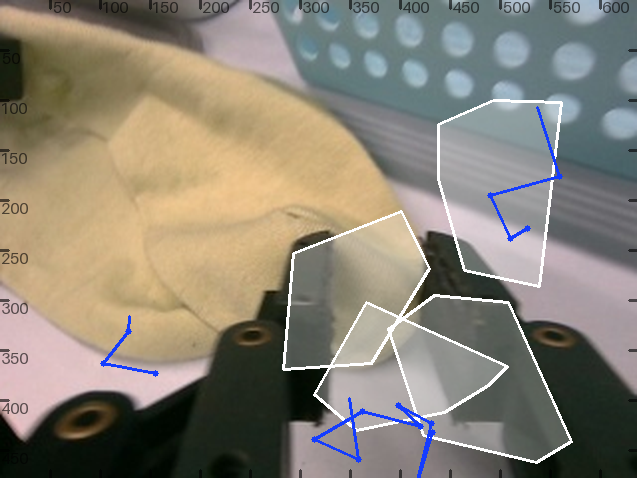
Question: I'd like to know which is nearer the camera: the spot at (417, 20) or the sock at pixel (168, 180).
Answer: the spot at (417, 20)

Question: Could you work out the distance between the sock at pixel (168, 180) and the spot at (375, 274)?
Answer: 9.3 cm

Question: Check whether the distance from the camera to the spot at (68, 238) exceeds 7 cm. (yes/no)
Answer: yes

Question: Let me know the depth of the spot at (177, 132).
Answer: 15.7 cm

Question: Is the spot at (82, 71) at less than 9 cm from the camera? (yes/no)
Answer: no

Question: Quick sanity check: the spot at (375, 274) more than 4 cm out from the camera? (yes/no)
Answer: yes

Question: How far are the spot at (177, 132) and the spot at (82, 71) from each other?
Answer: 4.6 cm

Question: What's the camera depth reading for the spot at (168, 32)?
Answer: 22.8 cm

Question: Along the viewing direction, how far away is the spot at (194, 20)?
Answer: 23.3 cm

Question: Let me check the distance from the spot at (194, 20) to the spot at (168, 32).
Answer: 1.5 cm

